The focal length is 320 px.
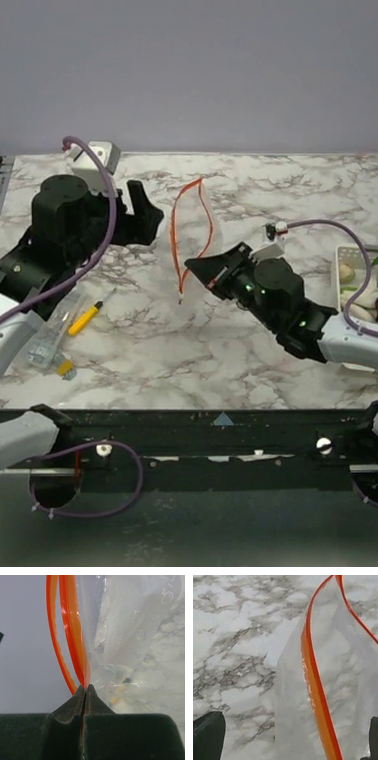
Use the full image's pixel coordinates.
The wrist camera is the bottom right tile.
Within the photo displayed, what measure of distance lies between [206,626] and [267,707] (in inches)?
6.45

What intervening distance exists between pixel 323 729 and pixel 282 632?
0.329 m

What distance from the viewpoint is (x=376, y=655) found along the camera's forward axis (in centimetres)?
56.5

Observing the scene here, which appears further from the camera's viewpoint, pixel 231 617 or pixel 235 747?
pixel 231 617

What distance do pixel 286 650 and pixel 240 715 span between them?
13.1 centimetres

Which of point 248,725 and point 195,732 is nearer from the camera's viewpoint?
point 195,732

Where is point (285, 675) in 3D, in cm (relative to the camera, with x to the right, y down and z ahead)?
(0.1, 1.4, 49.8)

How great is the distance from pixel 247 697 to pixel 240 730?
5.2cm

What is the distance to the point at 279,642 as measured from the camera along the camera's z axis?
537 millimetres

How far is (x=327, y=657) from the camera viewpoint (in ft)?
1.790

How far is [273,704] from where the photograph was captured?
0.490 meters

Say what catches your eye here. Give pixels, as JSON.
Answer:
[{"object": "zipper", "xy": [316, 688]}, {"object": "zip-top bag", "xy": [293, 746]}]

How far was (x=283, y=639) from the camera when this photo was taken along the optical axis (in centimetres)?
54.3

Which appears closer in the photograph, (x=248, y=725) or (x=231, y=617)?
(x=248, y=725)

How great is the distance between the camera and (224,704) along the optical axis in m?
0.474

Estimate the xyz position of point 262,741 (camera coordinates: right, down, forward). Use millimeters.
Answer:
(-33, 109, 463)

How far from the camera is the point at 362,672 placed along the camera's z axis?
0.547 metres

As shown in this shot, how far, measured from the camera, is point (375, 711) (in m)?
0.521
